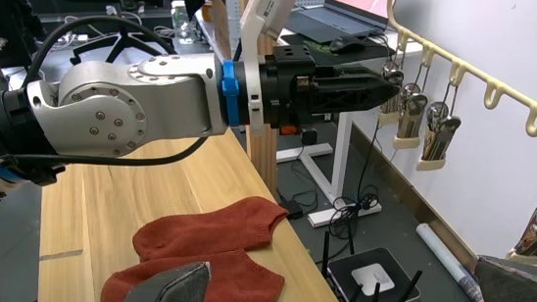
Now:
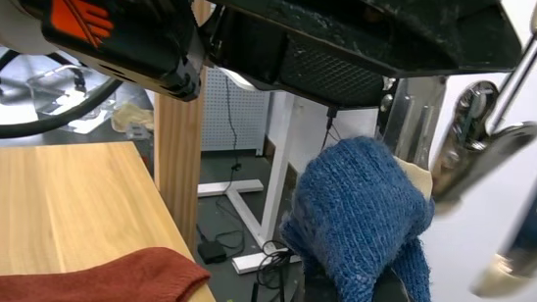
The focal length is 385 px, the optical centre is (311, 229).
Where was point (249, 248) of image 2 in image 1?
[322, 205]
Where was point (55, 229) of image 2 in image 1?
[192, 189]
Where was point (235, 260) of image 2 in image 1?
[310, 215]
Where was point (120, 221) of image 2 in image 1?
[229, 181]
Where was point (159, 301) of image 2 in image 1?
[258, 227]
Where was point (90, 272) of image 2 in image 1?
[218, 212]
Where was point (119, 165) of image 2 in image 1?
[222, 144]
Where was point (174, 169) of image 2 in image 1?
[260, 144]
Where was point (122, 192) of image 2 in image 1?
[228, 163]
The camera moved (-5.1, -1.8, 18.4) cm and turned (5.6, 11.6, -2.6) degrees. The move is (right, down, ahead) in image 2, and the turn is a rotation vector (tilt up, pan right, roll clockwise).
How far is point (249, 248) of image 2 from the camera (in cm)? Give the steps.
Same point in image 1: (322, 205)
Lens distortion: small
With the camera's turn undone = (322, 205) rotated by (-5.6, -11.6, 2.6) degrees = (244, 241)
Shift in y = 241 - 248 = -7 px, too small to triangulate
Estimated depth: about 132.9 cm
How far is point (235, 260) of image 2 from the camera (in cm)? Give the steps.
Same point in image 1: (310, 215)
Lens distortion: small
With the camera's turn undone = (310, 215) rotated by (-5.6, -11.6, 2.6) degrees = (231, 251)
Shift in y = 251 - 260 = -9 px, too small to triangulate
Estimated depth: about 122.8 cm
